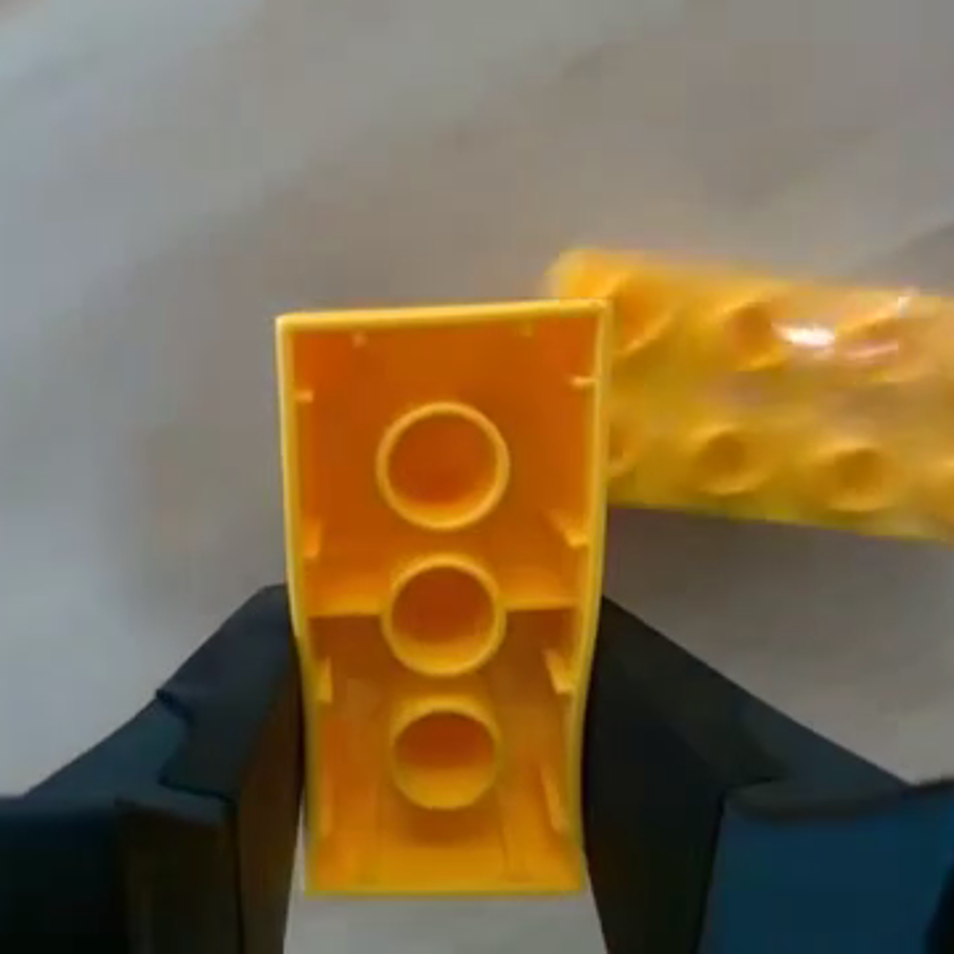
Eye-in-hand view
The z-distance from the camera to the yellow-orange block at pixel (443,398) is 3 in.
